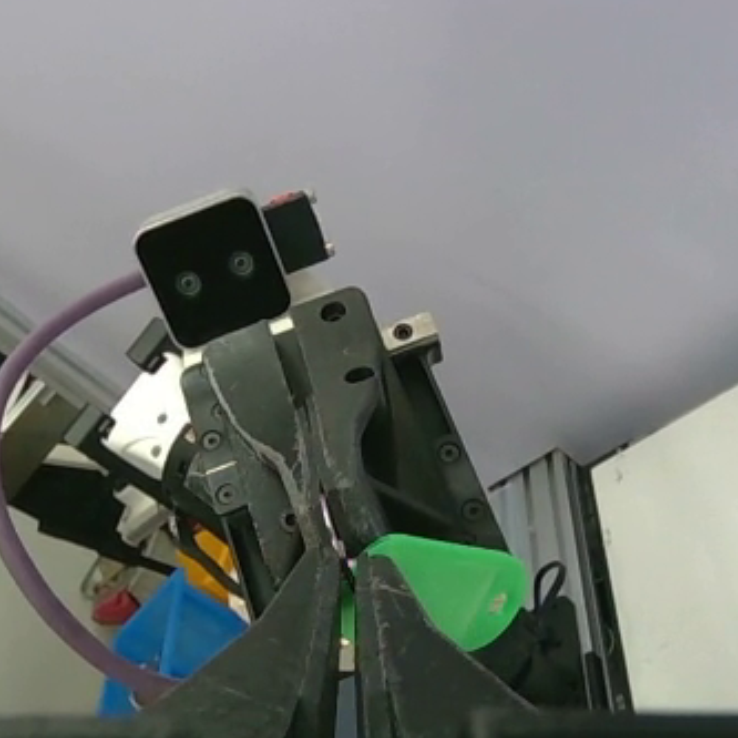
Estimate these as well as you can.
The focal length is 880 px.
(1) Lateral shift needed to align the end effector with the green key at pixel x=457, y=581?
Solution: Right 2.4 cm.
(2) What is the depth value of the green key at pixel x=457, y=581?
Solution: 20.5 cm.
